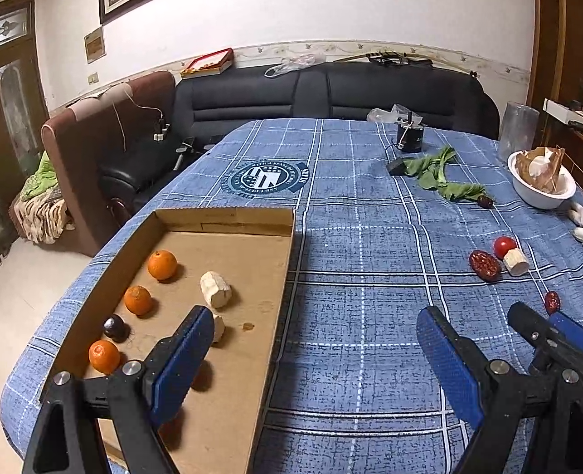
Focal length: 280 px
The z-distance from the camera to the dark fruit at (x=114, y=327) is 23 centimetres.
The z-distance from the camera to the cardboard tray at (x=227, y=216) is 35 centimetres.
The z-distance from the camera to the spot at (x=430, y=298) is 26 centimetres.
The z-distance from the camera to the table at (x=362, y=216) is 38 centimetres.
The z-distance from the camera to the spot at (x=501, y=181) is 42 centimetres.
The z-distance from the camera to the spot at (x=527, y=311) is 13 centimetres.
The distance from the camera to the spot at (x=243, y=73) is 136 centimetres.
